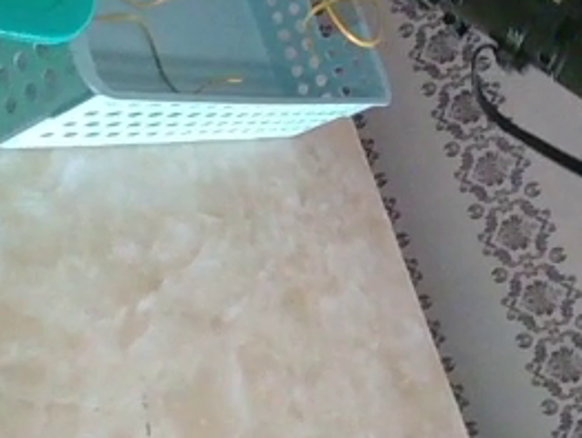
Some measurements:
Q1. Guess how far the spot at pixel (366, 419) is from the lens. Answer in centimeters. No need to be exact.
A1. It's roughly 61 centimeters from the lens.

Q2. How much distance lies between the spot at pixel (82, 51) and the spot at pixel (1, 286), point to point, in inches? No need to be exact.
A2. It comes to 5 inches.

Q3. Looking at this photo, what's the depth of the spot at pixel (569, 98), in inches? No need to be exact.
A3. 28 inches.

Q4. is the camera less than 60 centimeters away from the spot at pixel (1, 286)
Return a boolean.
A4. true

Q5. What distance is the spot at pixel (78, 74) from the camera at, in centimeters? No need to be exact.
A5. 38 centimeters or so.

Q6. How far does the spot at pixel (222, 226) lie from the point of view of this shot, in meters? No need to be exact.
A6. It's roughly 0.55 meters from the lens.

